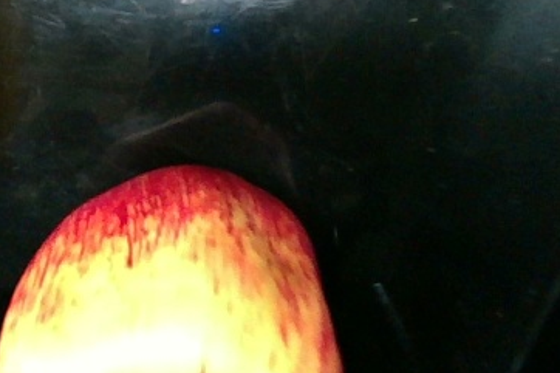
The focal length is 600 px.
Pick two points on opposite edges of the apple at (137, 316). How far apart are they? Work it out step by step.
Actual span ≈ 6.0 cm
Opposite edges: (5, 316), (330, 316)
Apparent span = 330 − 5 = 325 px
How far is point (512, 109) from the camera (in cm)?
14.3
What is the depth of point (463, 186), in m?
0.148
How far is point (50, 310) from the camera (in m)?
0.104
